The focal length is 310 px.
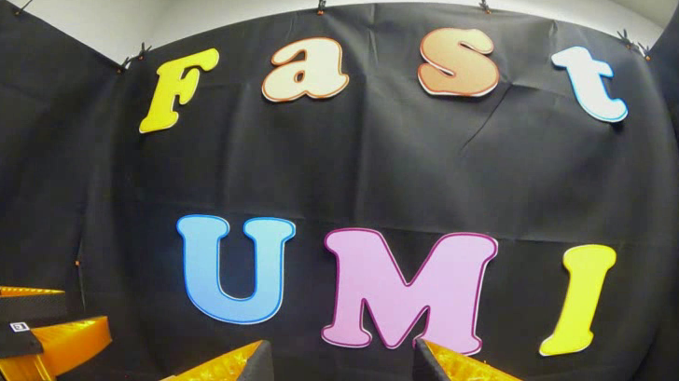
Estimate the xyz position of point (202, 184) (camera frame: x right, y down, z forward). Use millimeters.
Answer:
(-360, -23, 731)

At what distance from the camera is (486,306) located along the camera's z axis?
1.789 feet

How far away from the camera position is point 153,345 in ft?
2.279

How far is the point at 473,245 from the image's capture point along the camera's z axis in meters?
0.571

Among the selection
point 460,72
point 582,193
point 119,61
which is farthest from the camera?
point 119,61

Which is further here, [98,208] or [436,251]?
[98,208]

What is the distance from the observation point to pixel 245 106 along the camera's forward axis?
74.5cm

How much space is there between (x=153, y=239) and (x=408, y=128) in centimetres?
76.9

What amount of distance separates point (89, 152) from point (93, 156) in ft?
0.107

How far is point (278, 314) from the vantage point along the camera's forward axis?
65.0cm

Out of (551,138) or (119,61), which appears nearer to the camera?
(551,138)

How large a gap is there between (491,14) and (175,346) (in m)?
1.499

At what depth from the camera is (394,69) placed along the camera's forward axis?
0.685m

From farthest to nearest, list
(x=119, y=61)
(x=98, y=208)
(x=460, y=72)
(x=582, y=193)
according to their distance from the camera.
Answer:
(x=119, y=61), (x=98, y=208), (x=460, y=72), (x=582, y=193)

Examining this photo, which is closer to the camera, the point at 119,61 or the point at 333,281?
the point at 333,281

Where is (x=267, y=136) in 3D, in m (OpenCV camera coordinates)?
(-0.180, -0.156, 0.725)

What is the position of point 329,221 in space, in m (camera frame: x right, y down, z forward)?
(-0.021, 0.076, 0.653)

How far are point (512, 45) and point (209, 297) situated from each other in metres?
1.131

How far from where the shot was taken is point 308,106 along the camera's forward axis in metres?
0.713

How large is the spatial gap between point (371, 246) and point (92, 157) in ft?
3.477

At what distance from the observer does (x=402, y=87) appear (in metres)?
0.670

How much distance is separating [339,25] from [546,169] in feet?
2.273

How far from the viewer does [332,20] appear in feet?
2.484
